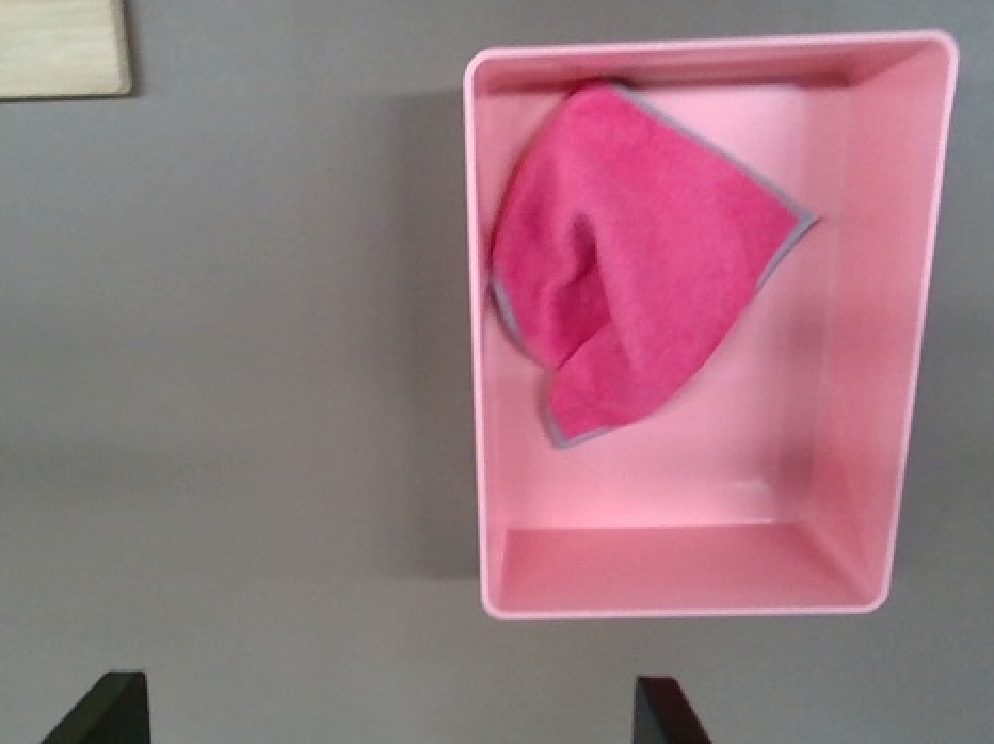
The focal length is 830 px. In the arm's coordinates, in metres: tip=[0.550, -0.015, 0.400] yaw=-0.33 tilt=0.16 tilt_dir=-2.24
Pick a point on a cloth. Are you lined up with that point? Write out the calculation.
Cloth: at (632, 265)
Spot straight below the gripper: (465, 325)
Offset right in the picture ≈ 0.103 m
Offset up in the picture ≈ 0.043 m
Picture right, in the arm's axes = (cos(yaw), sin(yaw)) = (cos(-0.33), sin(-0.33)) = (0.946, -0.324)
Picture up, in the arm's axes = (-sin(yaw), cos(yaw)) = (0.324, 0.946)
Move = offset right × picture right + offset up × picture up = 0.103 × (0.946, -0.324) + 0.043 × (0.324, 0.946) = (0.111, 0.007) m
Goal = tip + move = (0.550, -0.015) + (0.111, 0.007) = (0.661, -0.008) m
Distance to move = √(0.111² + 0.007²) = 0.111 m
Lined up (within 0.02 m)? 0.111 ≥ 0.02, so no
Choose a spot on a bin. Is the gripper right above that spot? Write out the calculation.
Bin: at (707, 568)
Spot straight below the gripper: (465, 325)
Offset right in the picture ≈ 0.156 m
Offset up in the picture ≈ -0.149 m
Picture right, in the arm's axes = (cos(yaw), sin(yaw)) = (cos(-0.33), sin(-0.33)) = (0.946, -0.324)
Picture up, in the arm's axes = (-sin(yaw), cos(yaw)) = (0.324, 0.946)
Move = offset right × picture right + offset up × picture up = 0.156 × (0.946, -0.324) + (-0.149) × (0.324, 0.946) = (0.099, -0.191) m
Goal = tip + move = (0.550, -0.015) + (0.099, -0.191) = (0.649, -0.206) m
Distance to move = √(0.099² + (-0.191)²) = 0.215 m
Lined up (within 0.02 m)? 0.215 ≥ 0.02, so no
